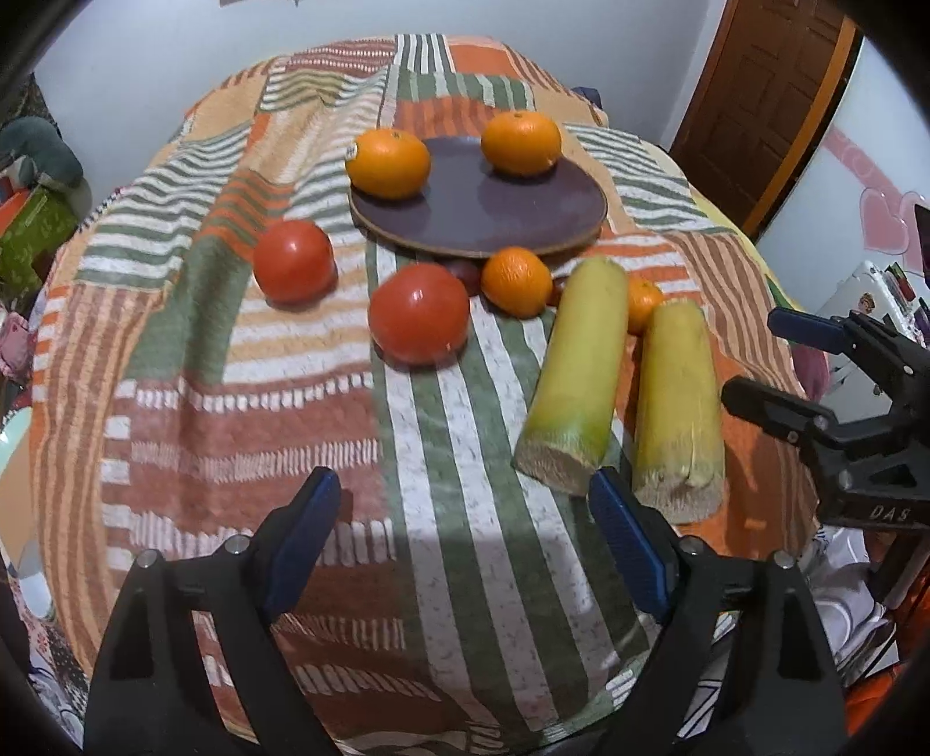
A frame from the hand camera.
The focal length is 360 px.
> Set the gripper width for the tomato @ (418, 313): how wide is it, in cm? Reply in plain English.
Approximately 4.4 cm.
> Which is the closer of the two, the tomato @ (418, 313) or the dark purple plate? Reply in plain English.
The tomato sits closer.
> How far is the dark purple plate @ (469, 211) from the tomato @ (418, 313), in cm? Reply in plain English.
Roughly 13.5 cm.
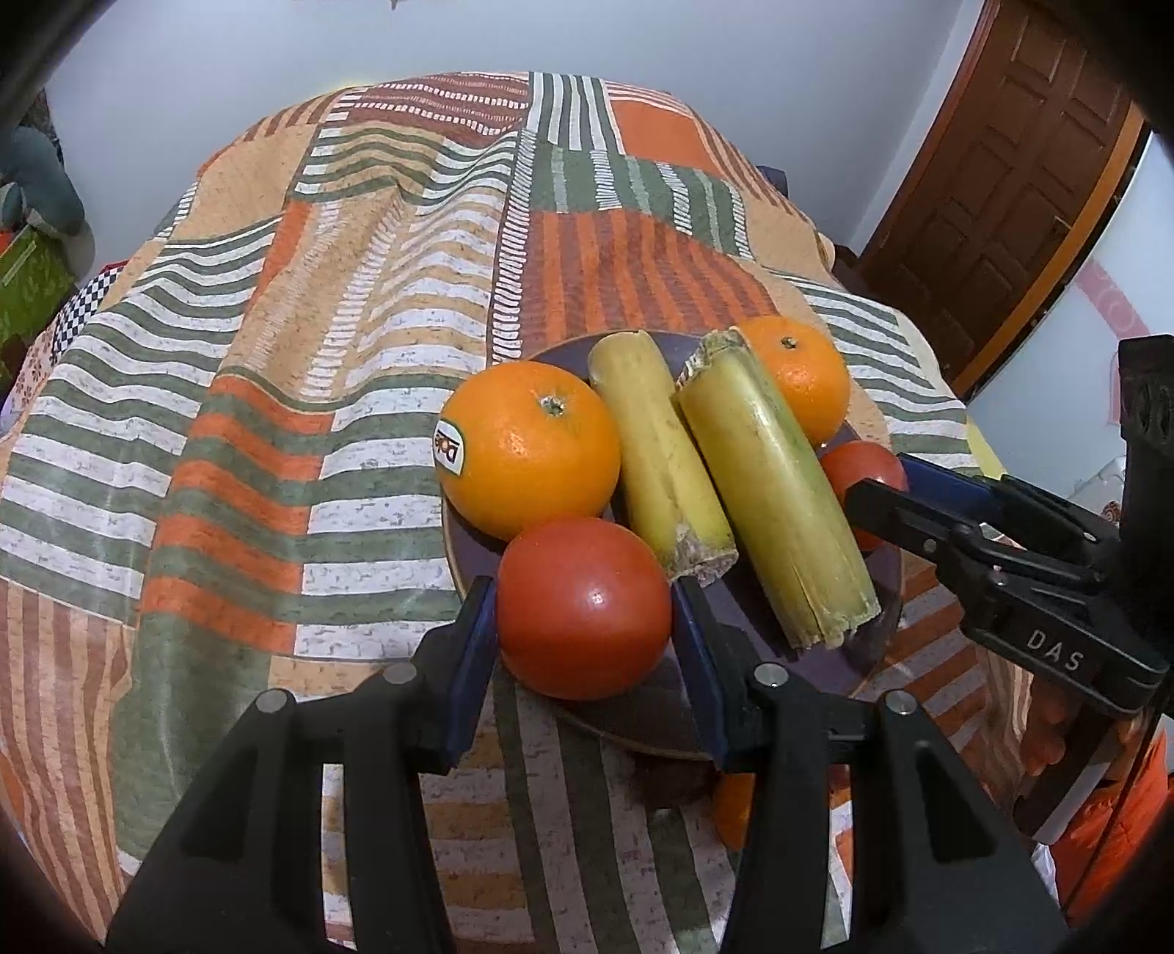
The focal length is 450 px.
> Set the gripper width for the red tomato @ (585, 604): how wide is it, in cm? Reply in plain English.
Approximately 4.2 cm.
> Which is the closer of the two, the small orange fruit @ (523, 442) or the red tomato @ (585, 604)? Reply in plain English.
The red tomato sits closer.
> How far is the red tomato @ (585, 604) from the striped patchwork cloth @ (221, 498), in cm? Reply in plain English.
Roughly 13.9 cm.
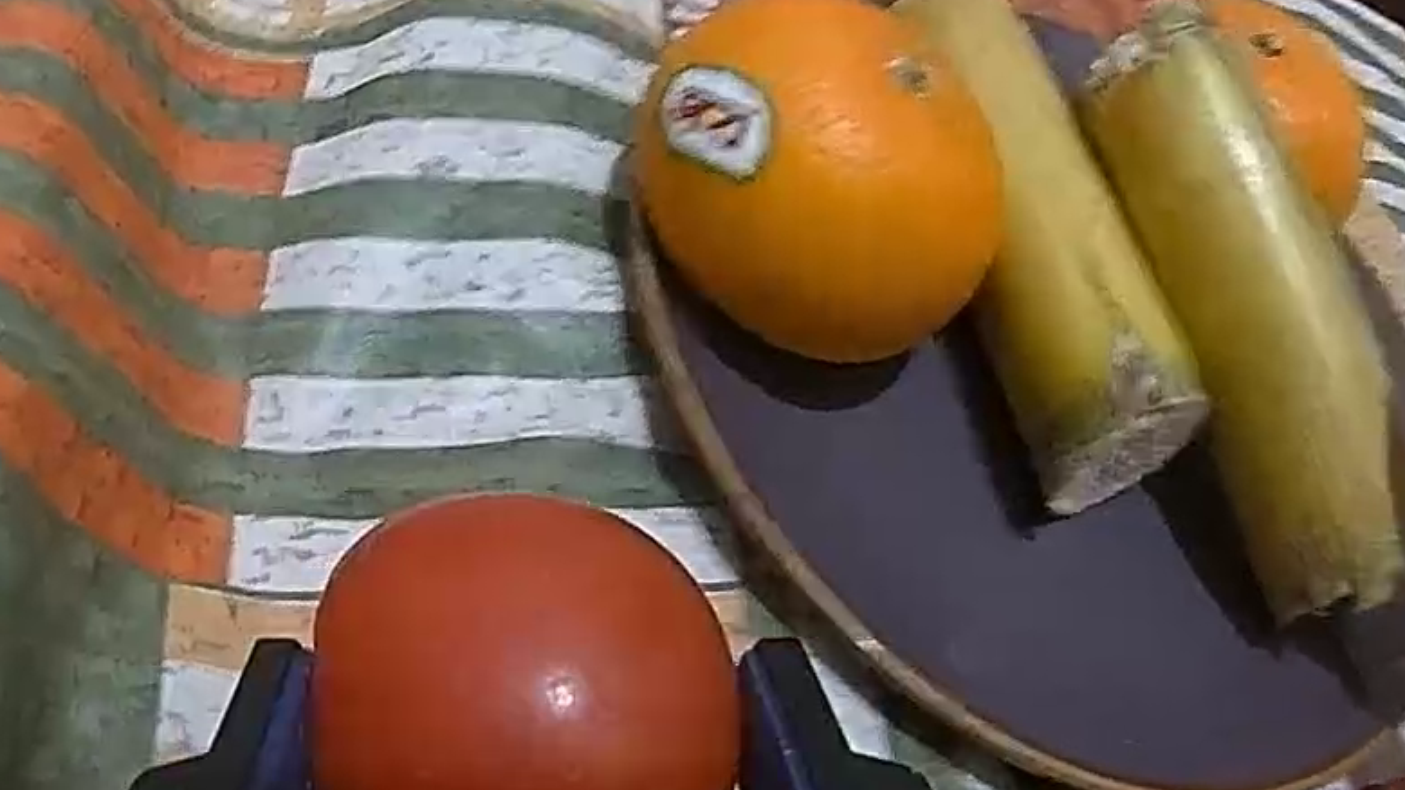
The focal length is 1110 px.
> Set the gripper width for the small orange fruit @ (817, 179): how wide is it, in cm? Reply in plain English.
Approximately 6.1 cm.
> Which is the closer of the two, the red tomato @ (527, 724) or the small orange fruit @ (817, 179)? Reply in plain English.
The red tomato sits closer.
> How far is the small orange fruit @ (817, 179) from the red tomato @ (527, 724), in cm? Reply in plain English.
Roughly 8.9 cm.
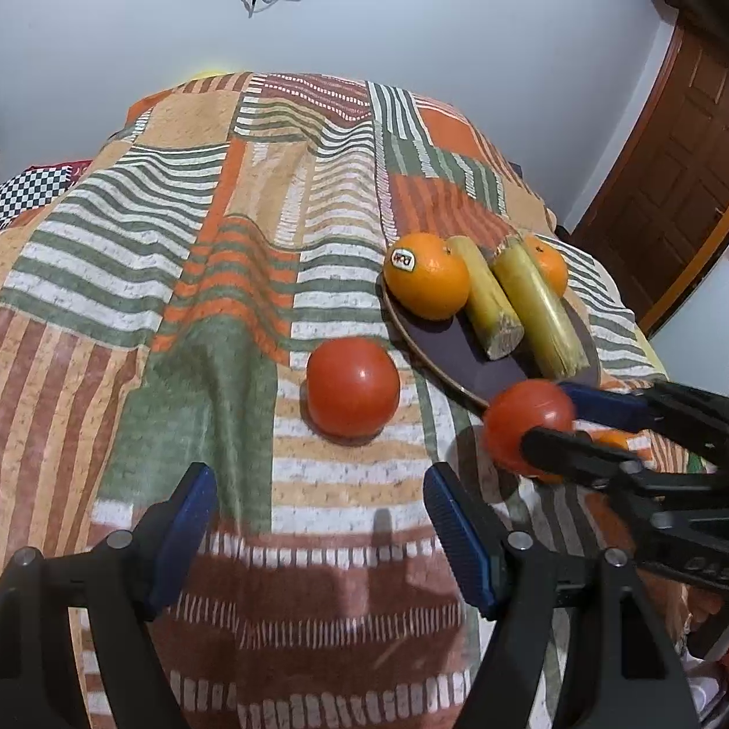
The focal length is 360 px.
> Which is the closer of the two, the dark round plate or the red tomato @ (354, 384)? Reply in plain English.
The red tomato sits closer.
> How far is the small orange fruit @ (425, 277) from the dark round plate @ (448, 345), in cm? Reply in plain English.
Roughly 5.2 cm.
